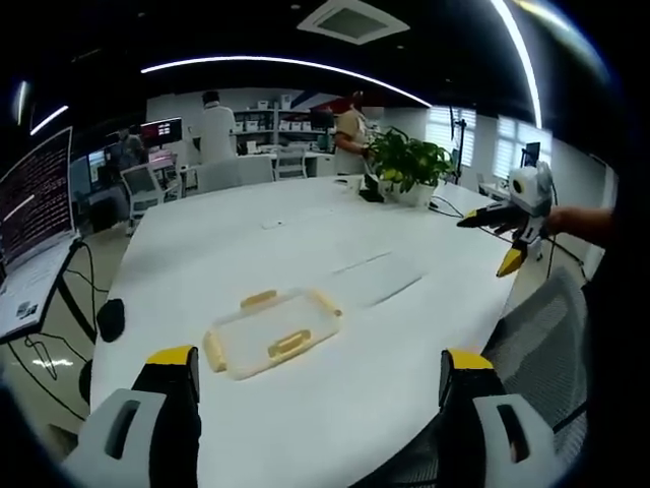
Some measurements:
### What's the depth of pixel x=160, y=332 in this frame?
Approx. 25.2cm

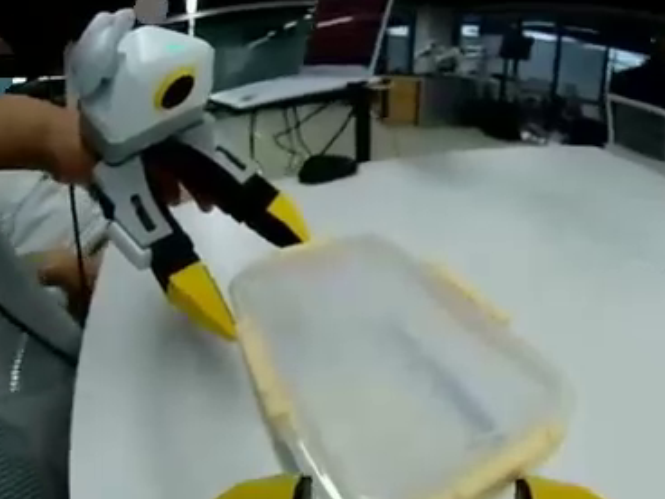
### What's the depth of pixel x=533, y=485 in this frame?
Approx. 8.2cm

